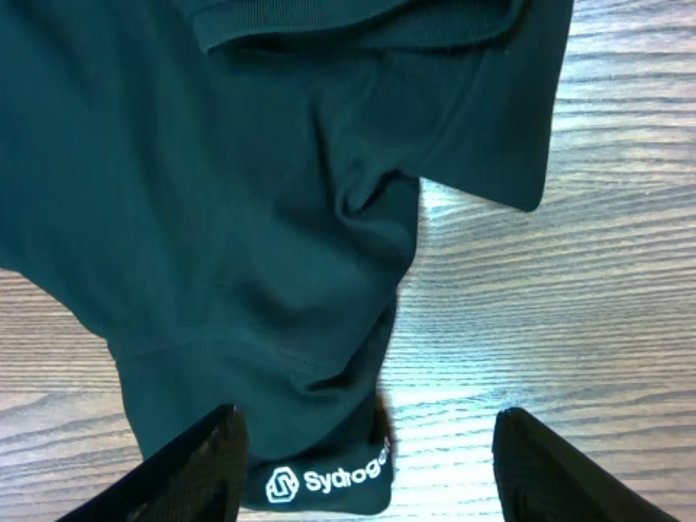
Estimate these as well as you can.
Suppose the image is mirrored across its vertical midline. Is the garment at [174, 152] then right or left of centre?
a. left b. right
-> b. right
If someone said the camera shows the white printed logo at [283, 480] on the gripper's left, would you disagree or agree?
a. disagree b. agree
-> b. agree
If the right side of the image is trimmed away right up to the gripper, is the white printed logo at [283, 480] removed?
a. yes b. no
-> b. no
